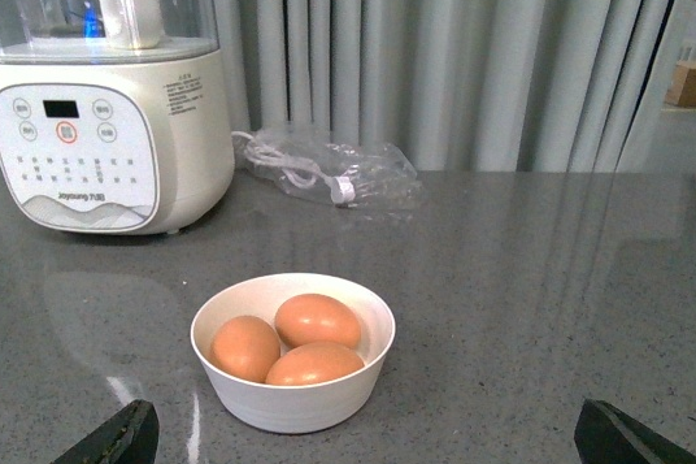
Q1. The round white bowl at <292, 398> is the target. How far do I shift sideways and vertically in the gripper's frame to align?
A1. The gripper should go 2.0 cm left and 10.4 cm down.

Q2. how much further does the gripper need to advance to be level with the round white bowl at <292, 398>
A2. It's 12.5 cm.

